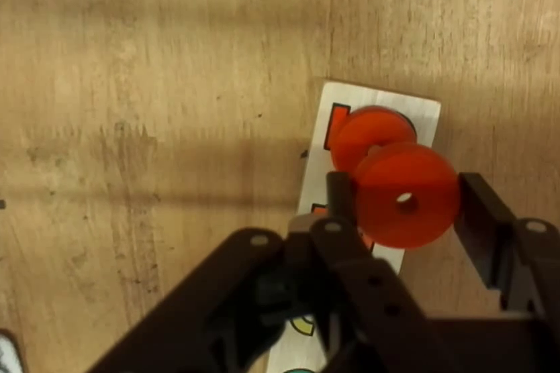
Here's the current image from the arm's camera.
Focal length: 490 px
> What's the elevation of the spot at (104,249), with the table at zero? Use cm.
0.0
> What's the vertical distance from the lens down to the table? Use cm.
22.2
